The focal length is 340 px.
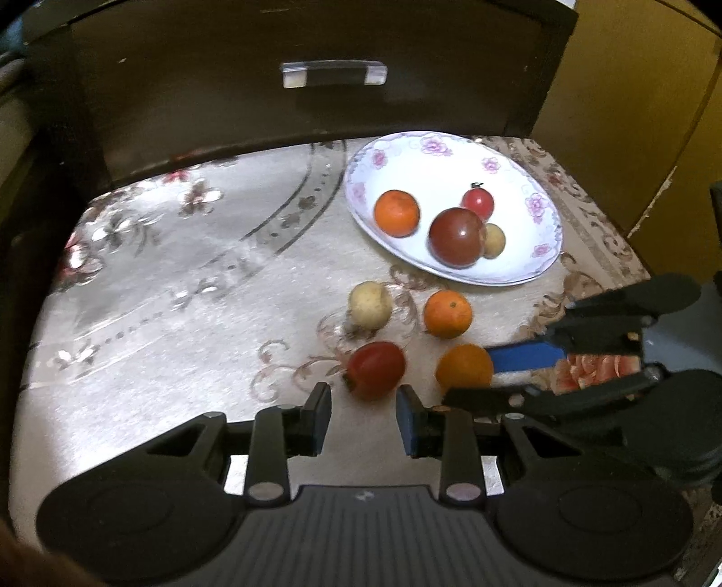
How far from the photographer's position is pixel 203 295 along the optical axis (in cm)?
21.1

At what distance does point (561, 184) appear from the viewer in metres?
0.338

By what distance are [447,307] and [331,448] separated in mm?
108

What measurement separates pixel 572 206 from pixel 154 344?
42.0 centimetres

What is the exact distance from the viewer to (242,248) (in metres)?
0.236

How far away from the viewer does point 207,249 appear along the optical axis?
23.2 centimetres

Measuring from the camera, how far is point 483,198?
0.251 metres

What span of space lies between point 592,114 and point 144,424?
3.330ft

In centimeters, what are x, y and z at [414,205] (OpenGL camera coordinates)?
(3.7, 7.8, -23.2)

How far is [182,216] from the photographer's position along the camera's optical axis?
243 millimetres

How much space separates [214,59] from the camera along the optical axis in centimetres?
19.7

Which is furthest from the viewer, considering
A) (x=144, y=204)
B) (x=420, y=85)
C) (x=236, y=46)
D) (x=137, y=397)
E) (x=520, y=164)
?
(x=520, y=164)

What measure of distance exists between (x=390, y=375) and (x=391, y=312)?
0.147 feet

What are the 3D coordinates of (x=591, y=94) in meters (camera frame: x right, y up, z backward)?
(0.586, 0.560, -0.570)

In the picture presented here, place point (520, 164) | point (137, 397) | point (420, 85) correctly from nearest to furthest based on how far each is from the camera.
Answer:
point (137, 397) → point (420, 85) → point (520, 164)

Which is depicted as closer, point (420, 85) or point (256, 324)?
point (256, 324)

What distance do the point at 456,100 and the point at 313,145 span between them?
16.4 centimetres

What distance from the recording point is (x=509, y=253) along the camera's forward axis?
0.828 feet

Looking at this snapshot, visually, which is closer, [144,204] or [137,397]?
[137,397]

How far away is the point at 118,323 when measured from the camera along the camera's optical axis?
18.7 centimetres

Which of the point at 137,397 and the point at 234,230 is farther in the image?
the point at 234,230

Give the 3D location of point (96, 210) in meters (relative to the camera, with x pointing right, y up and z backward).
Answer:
(-0.253, 0.098, -0.233)

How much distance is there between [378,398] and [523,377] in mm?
102
